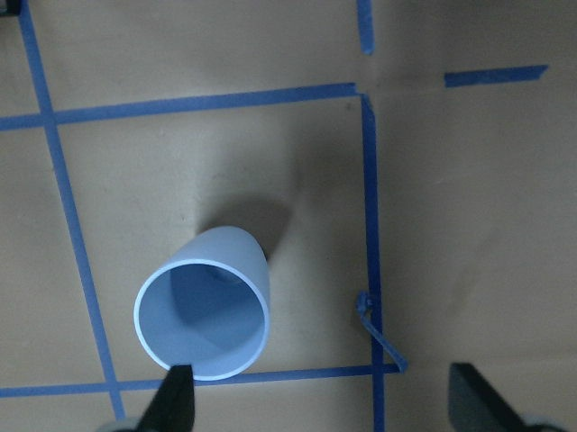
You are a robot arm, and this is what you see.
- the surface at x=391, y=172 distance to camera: 12.5 in
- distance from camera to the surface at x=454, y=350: 14.2 in
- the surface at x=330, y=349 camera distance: 14.3 in
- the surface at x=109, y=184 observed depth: 12.7 in
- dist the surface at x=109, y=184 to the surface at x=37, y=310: 5.3 in
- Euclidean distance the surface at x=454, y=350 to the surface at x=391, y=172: 6.7 in
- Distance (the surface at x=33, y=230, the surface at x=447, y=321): 13.7 in
